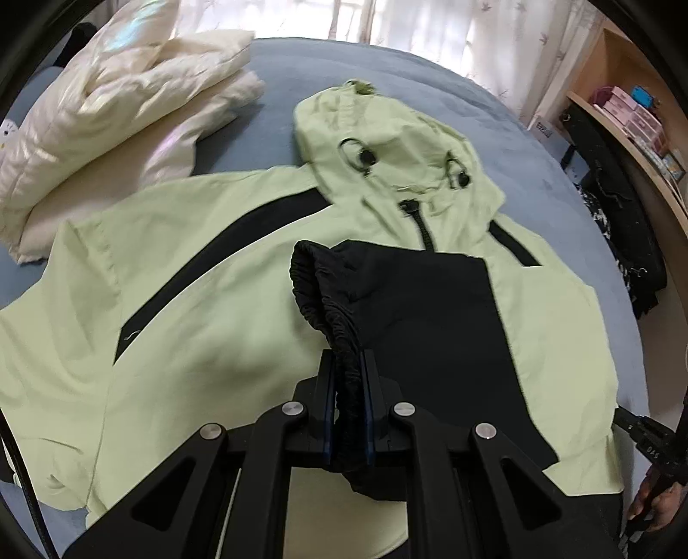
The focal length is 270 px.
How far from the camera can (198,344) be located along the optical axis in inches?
5.55

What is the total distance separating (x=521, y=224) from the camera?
28.5 cm

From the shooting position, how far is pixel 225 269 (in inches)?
6.52

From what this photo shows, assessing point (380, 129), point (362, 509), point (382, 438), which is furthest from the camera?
point (380, 129)

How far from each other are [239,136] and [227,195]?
0.123 metres

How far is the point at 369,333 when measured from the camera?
0.165 meters

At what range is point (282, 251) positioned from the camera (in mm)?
184

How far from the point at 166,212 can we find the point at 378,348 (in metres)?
0.185

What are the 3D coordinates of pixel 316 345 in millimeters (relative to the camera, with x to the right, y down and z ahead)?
(-17, 34, 165)

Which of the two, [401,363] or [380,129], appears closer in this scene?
[401,363]

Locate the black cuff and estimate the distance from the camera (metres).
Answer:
[318,293], 0.129 metres

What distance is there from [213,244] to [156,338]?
77mm

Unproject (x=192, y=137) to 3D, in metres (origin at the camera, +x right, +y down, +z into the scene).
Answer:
(-0.124, -0.127, 0.166)

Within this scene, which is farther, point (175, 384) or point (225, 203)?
point (225, 203)

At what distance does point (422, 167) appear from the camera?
0.260 meters

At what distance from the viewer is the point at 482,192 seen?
0.253 meters

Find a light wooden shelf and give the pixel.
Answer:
[626, 140]

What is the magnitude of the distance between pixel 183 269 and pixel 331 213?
0.122 m

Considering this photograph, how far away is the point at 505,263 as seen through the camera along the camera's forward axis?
23.5 cm

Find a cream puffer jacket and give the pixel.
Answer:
[107, 107]
